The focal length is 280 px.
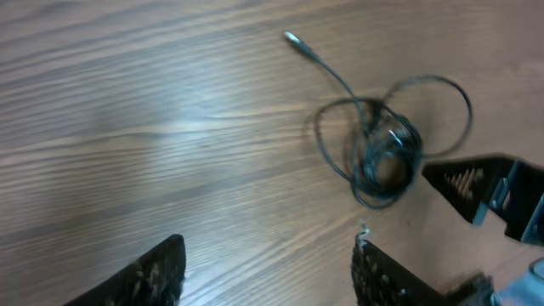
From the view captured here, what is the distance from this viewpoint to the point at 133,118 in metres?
0.272

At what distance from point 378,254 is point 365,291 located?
0.015 meters

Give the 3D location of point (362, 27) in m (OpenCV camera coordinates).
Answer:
(0.122, -0.172, 0.374)

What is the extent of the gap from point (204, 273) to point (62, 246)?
0.140 metres

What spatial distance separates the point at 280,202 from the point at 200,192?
99mm

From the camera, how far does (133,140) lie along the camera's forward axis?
27.4cm

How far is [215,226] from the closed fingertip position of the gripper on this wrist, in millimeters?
230

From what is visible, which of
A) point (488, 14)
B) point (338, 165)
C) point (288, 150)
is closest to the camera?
point (288, 150)

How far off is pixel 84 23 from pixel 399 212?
456 mm

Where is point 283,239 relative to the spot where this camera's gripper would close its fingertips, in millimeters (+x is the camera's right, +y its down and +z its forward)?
(14, 74, 251)

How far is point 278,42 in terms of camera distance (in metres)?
0.327

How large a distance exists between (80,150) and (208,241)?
0.158 metres

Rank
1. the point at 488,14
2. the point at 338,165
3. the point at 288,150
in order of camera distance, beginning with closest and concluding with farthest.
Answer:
the point at 288,150, the point at 338,165, the point at 488,14

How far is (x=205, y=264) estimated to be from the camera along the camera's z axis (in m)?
0.309

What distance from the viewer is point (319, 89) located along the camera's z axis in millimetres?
352

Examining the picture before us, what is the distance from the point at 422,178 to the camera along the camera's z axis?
437 mm

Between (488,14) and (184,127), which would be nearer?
(184,127)

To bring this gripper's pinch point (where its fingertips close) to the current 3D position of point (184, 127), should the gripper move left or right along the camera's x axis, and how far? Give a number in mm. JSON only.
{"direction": "left", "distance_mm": 93}

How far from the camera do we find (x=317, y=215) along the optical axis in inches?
14.31

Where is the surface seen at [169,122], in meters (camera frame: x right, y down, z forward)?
(-0.107, -0.032, 0.286)

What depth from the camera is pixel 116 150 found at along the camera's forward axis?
0.268 m

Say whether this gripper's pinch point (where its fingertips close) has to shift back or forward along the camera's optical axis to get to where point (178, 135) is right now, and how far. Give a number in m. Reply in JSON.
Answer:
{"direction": "forward", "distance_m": 0.194}

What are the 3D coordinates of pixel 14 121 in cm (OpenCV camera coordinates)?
(-22.4, -2.7, 23.7)

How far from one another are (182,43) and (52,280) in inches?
10.23

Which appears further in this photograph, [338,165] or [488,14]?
[488,14]

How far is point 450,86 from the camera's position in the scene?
1.471 feet

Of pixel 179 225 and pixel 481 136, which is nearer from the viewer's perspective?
pixel 179 225
